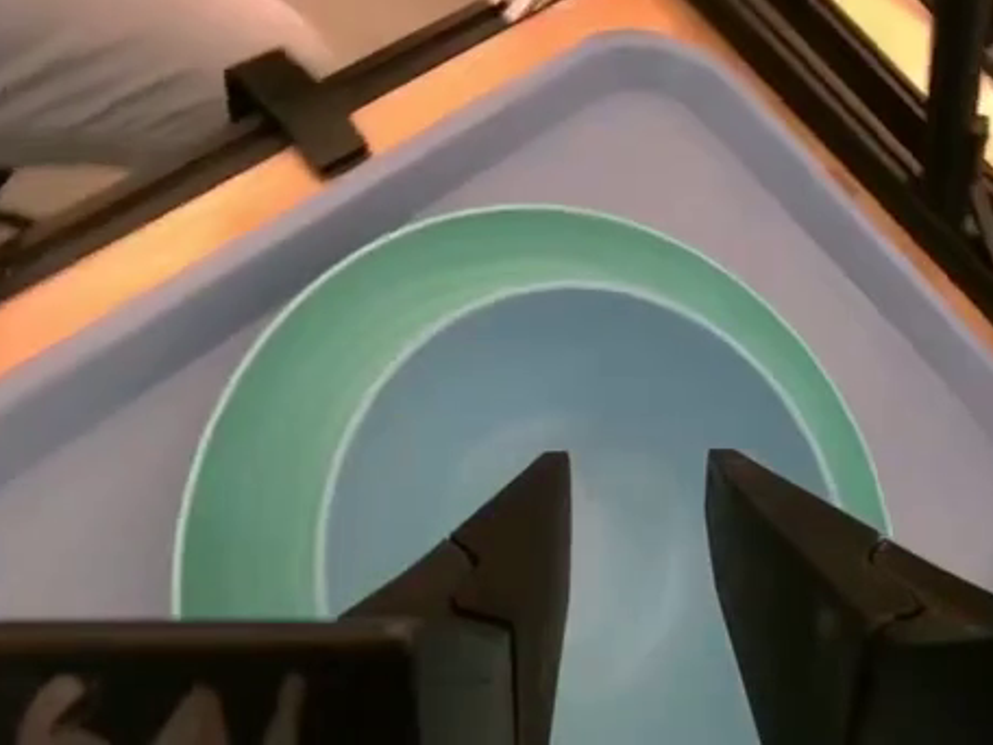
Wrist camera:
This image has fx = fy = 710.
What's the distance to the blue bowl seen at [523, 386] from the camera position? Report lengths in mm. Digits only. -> 223
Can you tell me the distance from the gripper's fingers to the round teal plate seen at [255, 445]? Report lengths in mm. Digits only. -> 152
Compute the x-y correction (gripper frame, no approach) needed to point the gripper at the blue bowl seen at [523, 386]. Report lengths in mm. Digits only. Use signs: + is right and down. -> [-24, 32]
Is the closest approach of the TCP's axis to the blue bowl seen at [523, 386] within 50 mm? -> yep
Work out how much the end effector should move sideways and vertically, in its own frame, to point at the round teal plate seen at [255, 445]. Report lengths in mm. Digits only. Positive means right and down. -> [-107, 46]
